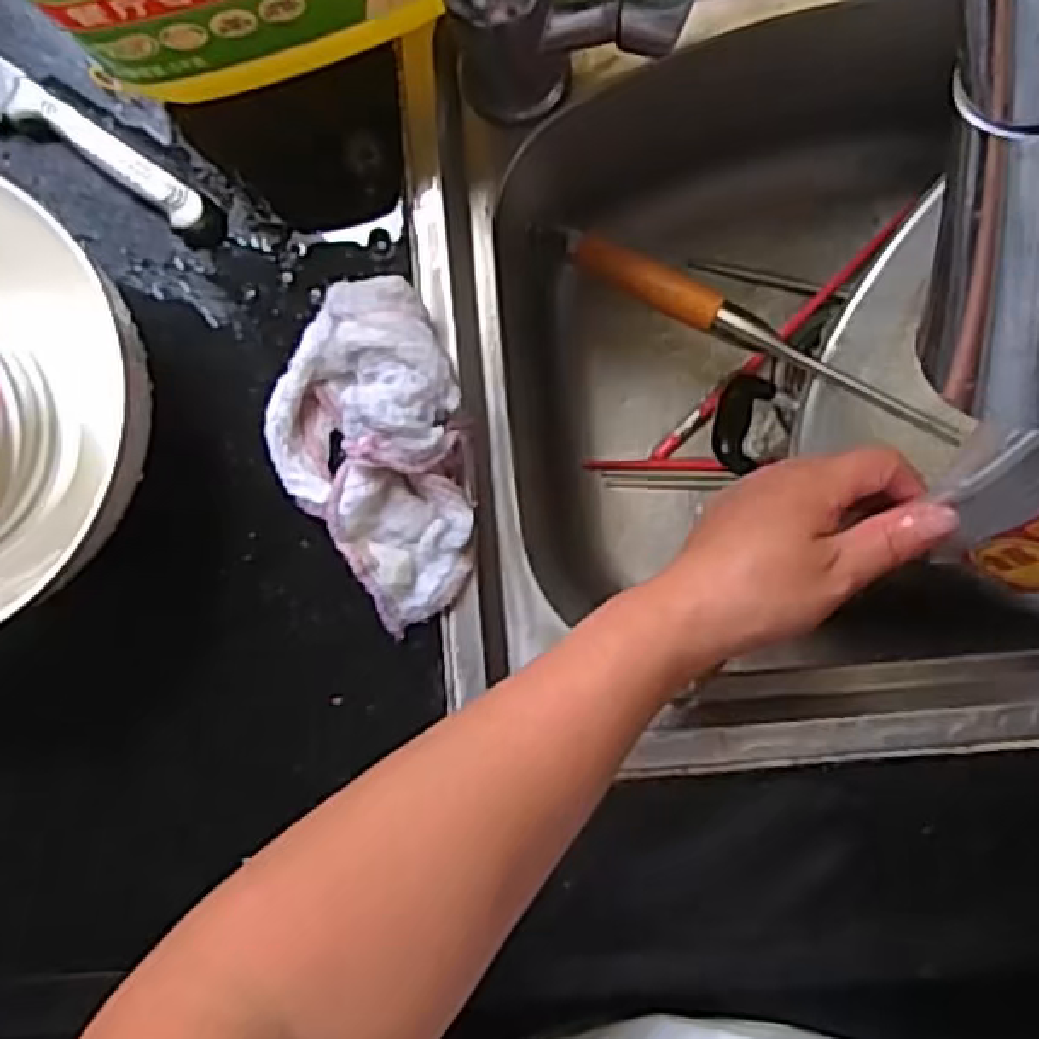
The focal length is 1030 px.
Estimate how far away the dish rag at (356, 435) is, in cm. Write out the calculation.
Opposite edges: (315, 314), (456, 599)
True span ≈ 14.3 cm
Span in pixels = √((456 - 315)² + (599 - 314)²) = 318 px
Distance from the camera = focal length · true span / span in pixels = 1030 · 14.3 / 318 = 46.3 cm
